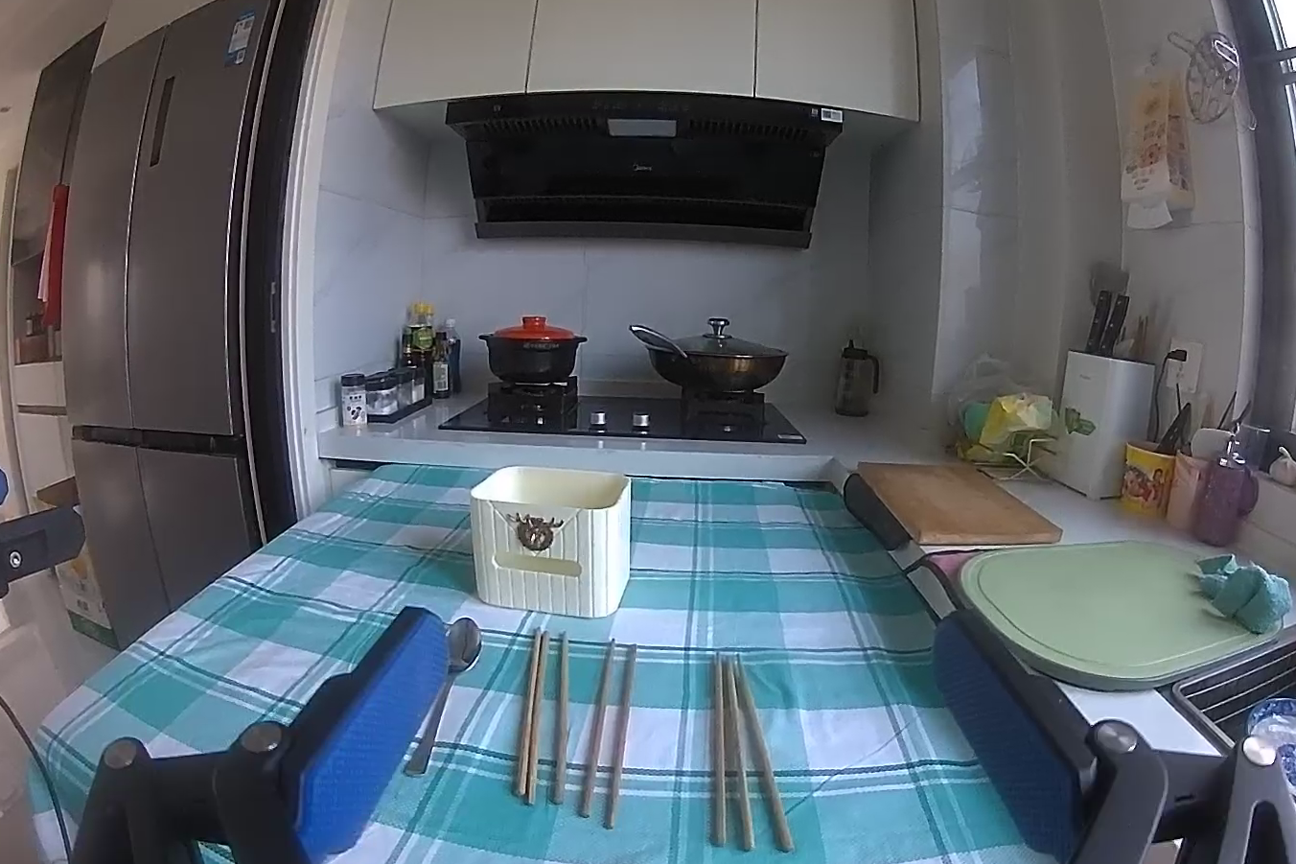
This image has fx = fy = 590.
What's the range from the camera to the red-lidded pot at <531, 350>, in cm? Approx. 126 centimeters.
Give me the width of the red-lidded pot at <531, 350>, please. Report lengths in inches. Approx. 8 inches.
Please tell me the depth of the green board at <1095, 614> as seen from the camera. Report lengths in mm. Approx. 455 millimeters.
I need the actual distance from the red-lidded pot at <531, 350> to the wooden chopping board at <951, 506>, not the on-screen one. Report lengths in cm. Approx. 92 centimeters.
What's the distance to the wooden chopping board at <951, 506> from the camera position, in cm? Approx. 75 centimeters.
